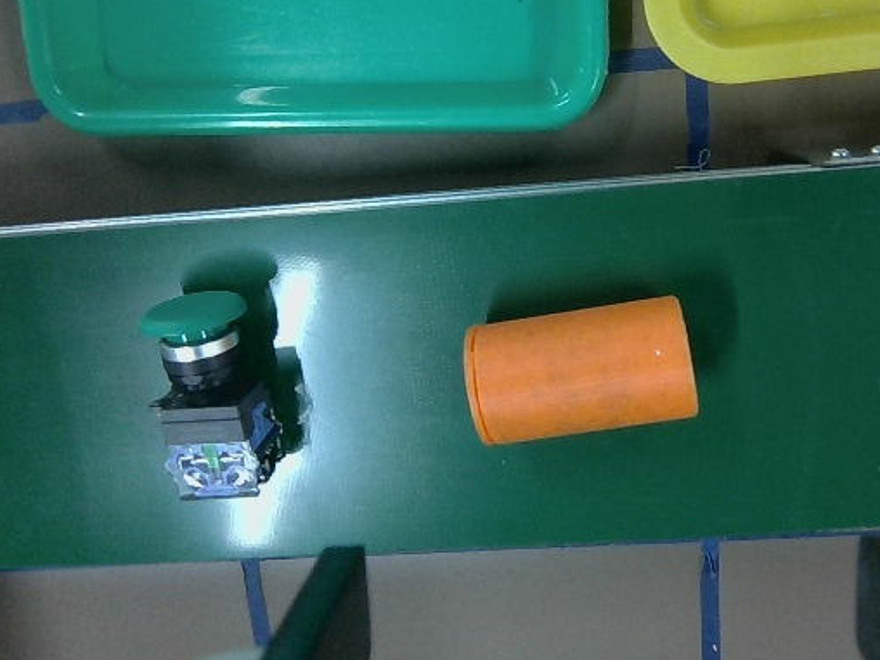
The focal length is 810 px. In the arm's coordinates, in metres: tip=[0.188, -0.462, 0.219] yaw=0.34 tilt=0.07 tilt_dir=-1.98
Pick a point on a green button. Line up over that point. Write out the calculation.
Green button: pixel (191, 319)
Spot straight below the gripper: (599, 372)
Offset right in the picture ≈ -0.153 m
Offset up in the picture ≈ 0.018 m
Picture right, in the arm's axes = (cos(yaw), sin(yaw)) = (cos(0.34), sin(0.34)) = (0.943, 0.333)
Picture up, in the arm's axes = (-sin(yaw), cos(yaw)) = (-0.333, 0.943)
Move = offset right * picture right + offset up * picture up = -0.153 * (0.943, 0.333) + 0.018 * (-0.333, 0.943) = (-0.150, -0.034) m
Goal = tip + move = (0.188, -0.462) + (-0.150, -0.034) = (0.038, -0.496) m
Length of the move = sqrt((-0.150)^2 + (-0.034)^2) = 0.154 m
Lined up before moving (within 0.02 m)? 0.154 >= 0.02, so no
